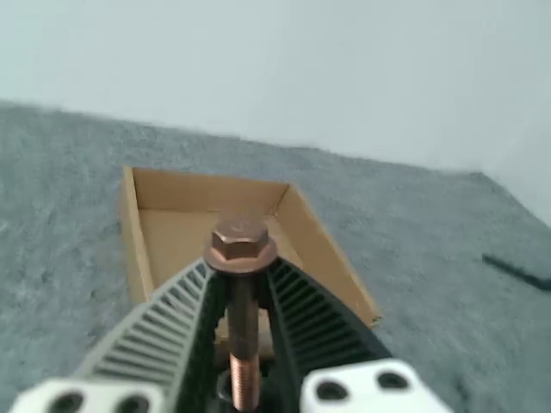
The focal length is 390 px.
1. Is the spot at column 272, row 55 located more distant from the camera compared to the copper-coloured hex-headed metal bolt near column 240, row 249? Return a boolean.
true
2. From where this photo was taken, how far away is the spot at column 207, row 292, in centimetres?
It's about 10.6 centimetres away.
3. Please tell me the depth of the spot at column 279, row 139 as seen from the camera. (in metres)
0.605 metres or so.
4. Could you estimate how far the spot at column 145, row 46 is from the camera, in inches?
About 18.3 inches.
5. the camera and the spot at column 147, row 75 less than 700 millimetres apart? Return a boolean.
true
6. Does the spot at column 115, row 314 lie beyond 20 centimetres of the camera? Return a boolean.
true
